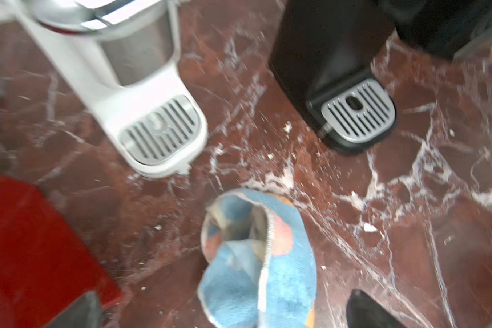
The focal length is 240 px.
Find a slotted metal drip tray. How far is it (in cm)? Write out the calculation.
Location: (162, 132)
Edge pixels: (130, 154), (196, 111)
Size in the image = sqrt((196 - 130)^2 + (154 - 111)^2) = 79 px
Actual size: about 9.8 cm
Distance = focal length * actual size / size in the image = 240 * 9.8 / 79 = 29.8 cm
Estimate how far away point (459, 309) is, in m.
0.284
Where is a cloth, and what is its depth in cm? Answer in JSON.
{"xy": [269, 261], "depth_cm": 20.1}
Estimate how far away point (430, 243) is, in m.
0.307
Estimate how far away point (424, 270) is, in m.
0.297
